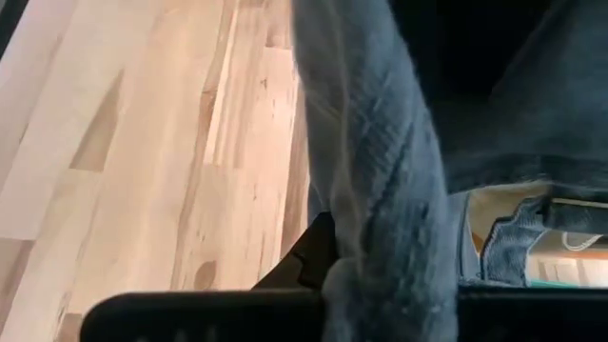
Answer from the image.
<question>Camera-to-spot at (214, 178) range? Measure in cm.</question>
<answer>31.0 cm</answer>
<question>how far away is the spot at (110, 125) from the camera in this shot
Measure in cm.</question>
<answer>32.3 cm</answer>
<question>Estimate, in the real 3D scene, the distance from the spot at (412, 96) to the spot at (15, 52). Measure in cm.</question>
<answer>43.8 cm</answer>
